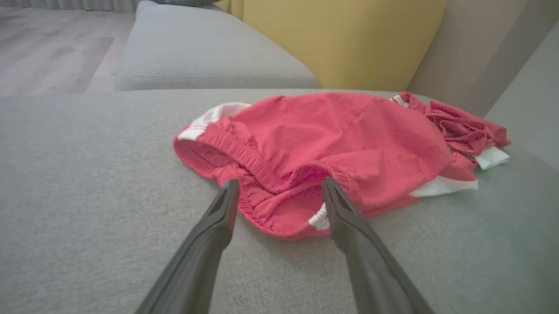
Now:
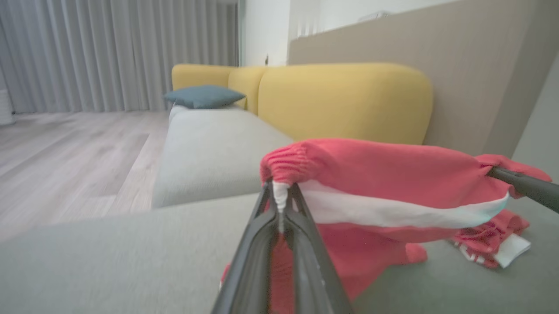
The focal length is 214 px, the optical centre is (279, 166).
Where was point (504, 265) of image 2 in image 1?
[483, 167]
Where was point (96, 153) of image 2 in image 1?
[53, 55]
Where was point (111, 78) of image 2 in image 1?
out of view
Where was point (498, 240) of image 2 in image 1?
[483, 144]
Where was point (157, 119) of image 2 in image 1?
[124, 22]
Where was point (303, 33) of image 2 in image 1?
out of view
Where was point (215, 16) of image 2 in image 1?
out of view
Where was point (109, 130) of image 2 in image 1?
[67, 30]
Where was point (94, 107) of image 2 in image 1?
[47, 4]
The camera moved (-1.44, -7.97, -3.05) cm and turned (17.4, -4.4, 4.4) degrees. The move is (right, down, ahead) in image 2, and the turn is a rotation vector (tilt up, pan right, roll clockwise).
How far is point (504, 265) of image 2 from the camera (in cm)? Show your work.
Match in image 1: (483, 167)
Lens distortion: too large to triangulate
Depth by eye ~ 28.0 cm
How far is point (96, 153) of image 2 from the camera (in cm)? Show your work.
Match in image 1: (53, 55)
Lens distortion: too large to triangulate
Depth by eye ~ 154.9 cm
